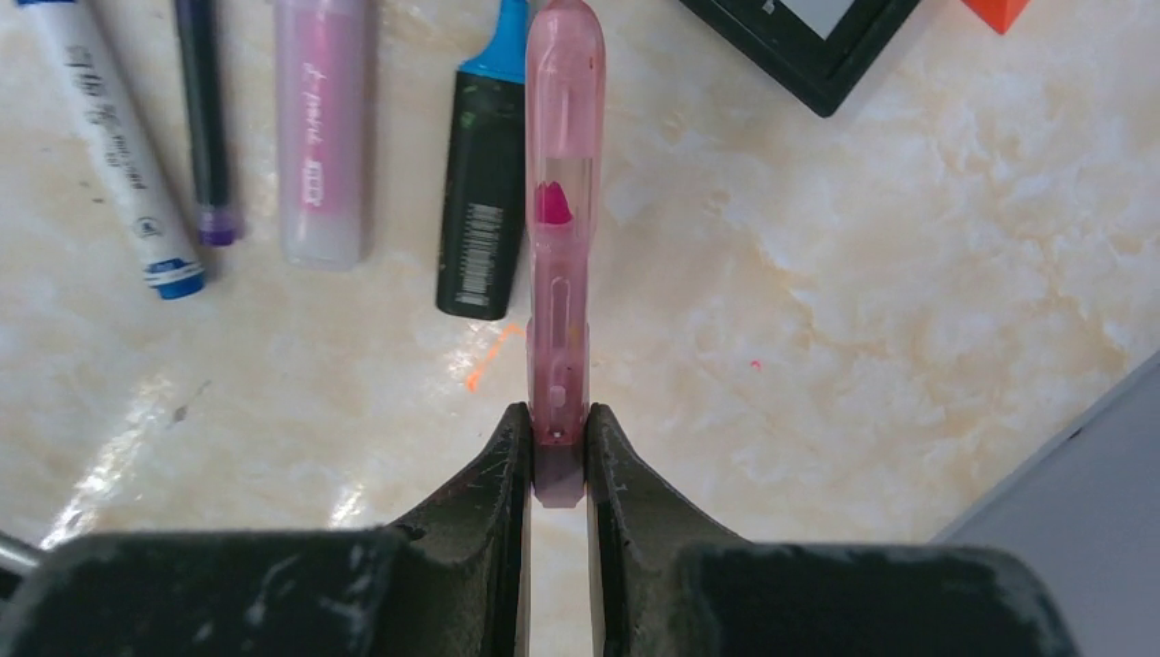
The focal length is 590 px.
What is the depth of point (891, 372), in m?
0.23
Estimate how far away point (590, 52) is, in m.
0.09
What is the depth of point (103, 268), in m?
0.19
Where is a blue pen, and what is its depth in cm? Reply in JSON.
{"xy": [107, 119], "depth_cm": 16.1}
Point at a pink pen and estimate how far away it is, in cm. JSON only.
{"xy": [324, 33], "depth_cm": 15.8}
